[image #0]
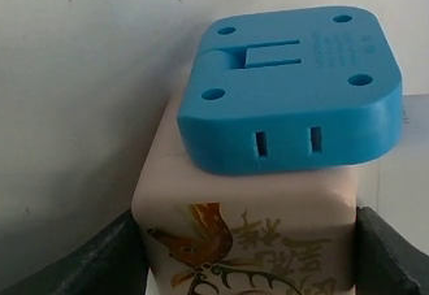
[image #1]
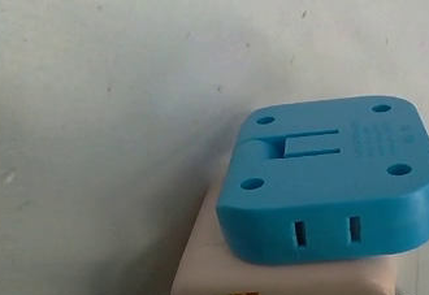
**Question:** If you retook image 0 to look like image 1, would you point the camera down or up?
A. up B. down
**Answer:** A

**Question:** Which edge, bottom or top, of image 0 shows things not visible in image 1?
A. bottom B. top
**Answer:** A

